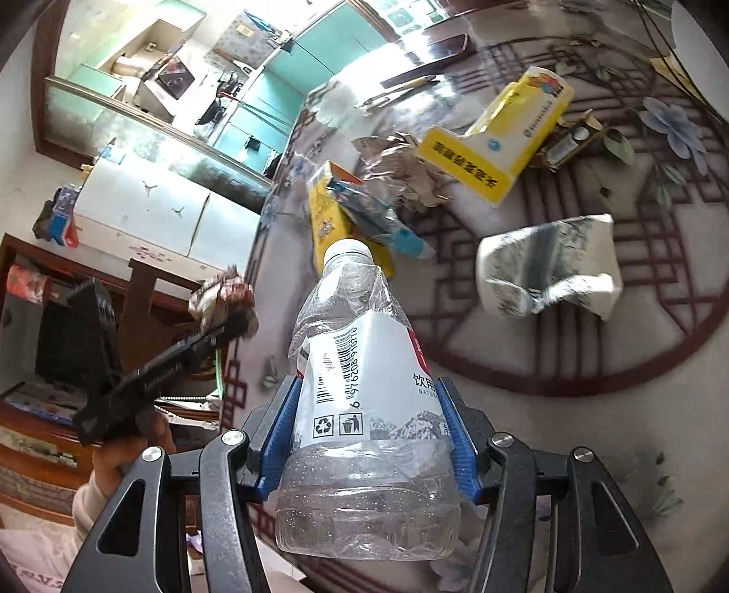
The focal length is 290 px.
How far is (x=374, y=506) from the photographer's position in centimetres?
6.7

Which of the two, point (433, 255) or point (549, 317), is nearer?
point (549, 317)

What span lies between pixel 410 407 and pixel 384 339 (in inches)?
1.23

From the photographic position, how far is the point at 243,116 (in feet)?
5.97

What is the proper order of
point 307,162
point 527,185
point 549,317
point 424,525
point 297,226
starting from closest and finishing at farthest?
1. point 424,525
2. point 549,317
3. point 527,185
4. point 297,226
5. point 307,162

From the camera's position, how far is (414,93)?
0.33 m

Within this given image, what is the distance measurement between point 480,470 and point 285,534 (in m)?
0.07

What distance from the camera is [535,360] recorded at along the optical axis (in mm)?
161

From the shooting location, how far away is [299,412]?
3.81 inches

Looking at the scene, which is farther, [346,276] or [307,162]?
[307,162]

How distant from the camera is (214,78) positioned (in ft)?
6.83

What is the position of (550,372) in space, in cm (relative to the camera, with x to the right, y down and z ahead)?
(11.8, 4.7, 15.2)

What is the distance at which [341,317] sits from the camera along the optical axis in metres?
0.13

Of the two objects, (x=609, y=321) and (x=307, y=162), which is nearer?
(x=609, y=321)

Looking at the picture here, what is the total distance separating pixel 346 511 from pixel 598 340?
6.69 inches

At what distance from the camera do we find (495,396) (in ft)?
0.56

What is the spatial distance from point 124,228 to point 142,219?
126 mm

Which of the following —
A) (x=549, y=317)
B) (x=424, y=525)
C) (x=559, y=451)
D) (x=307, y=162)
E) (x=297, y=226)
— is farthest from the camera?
(x=307, y=162)

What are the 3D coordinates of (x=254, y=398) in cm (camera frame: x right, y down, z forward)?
(-14.5, 13.4, 34.9)

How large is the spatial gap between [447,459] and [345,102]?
0.56 meters

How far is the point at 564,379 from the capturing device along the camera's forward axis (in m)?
0.14

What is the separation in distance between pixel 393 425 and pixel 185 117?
2957 millimetres

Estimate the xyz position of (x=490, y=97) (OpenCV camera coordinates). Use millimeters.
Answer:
(138, -221, 242)
